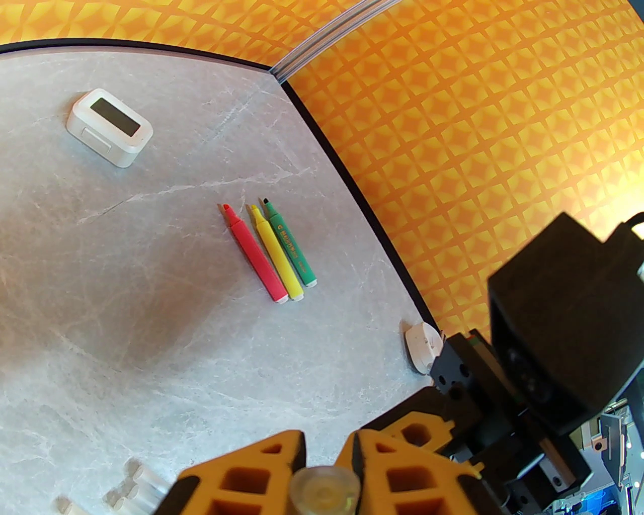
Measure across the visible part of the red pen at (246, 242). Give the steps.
True size ≈ 12.3 cm
Edges: (224, 205), (284, 302)
Size in the image = √((284 − 224)² + (302 − 205)²) = 114 px
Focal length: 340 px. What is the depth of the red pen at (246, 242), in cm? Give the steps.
Depth = focal length × true size ÷ size in the image = 340 × 12.3 ÷ 114 = 36.7 cm
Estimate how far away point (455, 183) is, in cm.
64.9
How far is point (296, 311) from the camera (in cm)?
38.3
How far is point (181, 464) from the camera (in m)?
0.20
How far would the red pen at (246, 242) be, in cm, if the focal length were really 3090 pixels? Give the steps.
Depth = focal length × true size ÷ size in the image = 3090 × 12.3 ÷ 114 = 333.4 cm
